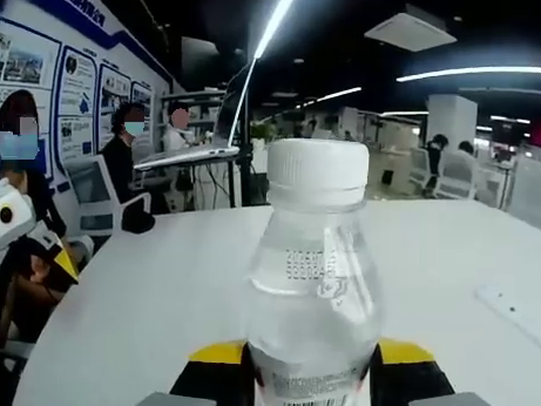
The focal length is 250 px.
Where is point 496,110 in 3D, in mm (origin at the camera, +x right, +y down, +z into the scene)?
(3859, -1840, 2808)

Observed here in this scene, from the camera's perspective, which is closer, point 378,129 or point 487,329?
point 487,329

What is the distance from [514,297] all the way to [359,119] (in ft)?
17.215

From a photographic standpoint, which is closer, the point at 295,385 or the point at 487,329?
the point at 295,385

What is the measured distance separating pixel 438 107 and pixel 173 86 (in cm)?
547.5

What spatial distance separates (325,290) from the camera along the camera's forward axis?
0.076 m

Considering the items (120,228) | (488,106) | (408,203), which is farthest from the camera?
(488,106)

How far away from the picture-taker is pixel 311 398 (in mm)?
80

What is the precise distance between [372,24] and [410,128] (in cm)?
242.2

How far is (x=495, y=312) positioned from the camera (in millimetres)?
190

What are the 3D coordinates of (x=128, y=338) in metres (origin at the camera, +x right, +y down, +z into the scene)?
(-0.158, 0.134, 0.203)

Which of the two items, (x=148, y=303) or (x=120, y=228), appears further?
(x=120, y=228)

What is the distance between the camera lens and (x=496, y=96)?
2.758 metres

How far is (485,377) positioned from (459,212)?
615 mm

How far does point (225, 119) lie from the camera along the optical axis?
723 millimetres

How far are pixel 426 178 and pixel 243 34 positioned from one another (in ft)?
10.226

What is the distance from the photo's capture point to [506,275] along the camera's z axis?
0.849ft

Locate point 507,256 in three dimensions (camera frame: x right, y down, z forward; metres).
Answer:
(0.465, 0.093, 0.316)

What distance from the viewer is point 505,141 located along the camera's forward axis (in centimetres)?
226.8

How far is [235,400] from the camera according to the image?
60mm

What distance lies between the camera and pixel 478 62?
7.745 feet

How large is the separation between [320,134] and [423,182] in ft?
5.232

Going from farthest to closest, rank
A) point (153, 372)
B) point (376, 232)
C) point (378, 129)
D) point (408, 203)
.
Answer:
point (378, 129) > point (408, 203) > point (376, 232) > point (153, 372)
